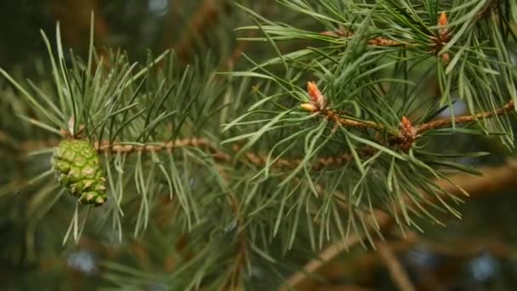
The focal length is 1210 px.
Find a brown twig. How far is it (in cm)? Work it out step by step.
Pixel: (463, 118)
Endpoints: (417, 129), (514, 107)
Span in the image = sqrt((514 - 417)**2 + (129 - 107)**2) = 99 px
Real span ~ 5.0 cm
Distance from the camera = focal length * real span / span in the image = 1210 * 5.0 / 99 = 61.1 cm
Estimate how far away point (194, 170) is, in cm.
74.6
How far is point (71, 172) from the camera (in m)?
0.640
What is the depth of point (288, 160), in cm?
68.6
